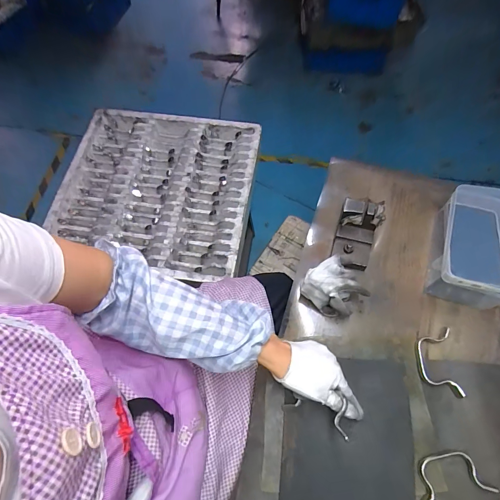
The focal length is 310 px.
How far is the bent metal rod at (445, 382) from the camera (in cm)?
46.2
